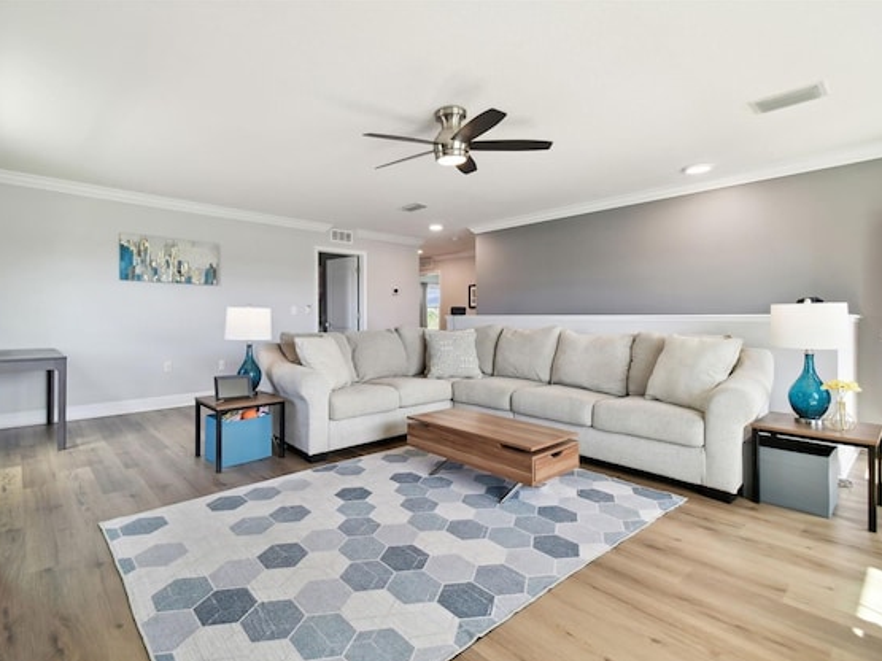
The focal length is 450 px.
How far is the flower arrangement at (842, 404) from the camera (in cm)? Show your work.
Opposite edges: (842, 379), (842, 430)
Actual span ≈ 28.6 cm
Span in pixels = 430 - 379 = 51 px
Depth = focal length * actual span / span in pixels = 450 * 28.6 / 51 = 252.4 cm
